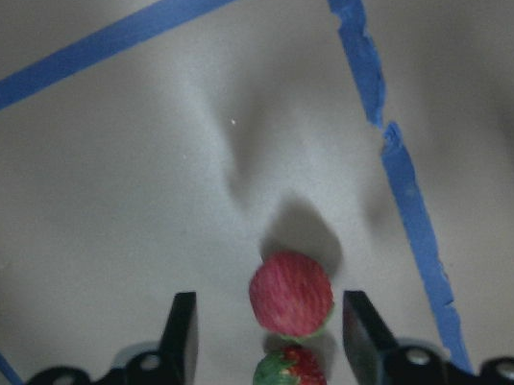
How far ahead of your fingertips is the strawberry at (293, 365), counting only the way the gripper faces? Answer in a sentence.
Projected onto the approach axis, the distance from the fingertips to the strawberry at (293, 365) comes to 2.8 cm.
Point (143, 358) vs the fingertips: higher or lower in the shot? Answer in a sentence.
Point (143, 358) is lower in the shot.
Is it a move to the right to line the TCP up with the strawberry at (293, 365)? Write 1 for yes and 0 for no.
1
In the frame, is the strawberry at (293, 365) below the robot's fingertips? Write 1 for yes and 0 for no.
1.
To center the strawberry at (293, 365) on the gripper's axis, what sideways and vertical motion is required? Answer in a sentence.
The alignment correction needed for the strawberry at (293, 365) in the gripper's own frame is 1.2 cm to the right and 3.5 cm down.
